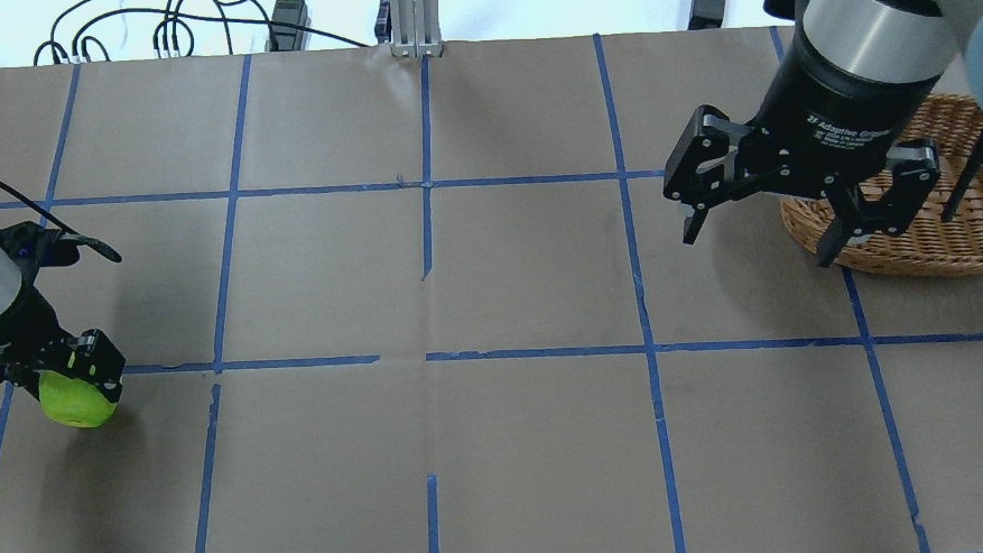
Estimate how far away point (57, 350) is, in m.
0.737
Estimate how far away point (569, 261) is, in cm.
92.5
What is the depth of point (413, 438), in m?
0.844
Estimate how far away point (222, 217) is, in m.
0.982
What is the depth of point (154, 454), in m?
0.857
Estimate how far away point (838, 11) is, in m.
0.372
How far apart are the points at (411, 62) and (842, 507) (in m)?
0.750
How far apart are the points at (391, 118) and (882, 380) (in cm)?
66.1
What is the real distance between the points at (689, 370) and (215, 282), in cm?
55.7
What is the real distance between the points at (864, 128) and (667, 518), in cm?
47.7
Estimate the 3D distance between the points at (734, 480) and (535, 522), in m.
0.210
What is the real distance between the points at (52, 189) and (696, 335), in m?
0.818
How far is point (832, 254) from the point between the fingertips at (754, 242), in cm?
5.0
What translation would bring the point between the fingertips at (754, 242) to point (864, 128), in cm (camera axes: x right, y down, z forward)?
-0.6, -3.6, -14.5
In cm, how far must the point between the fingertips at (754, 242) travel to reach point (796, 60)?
16.3
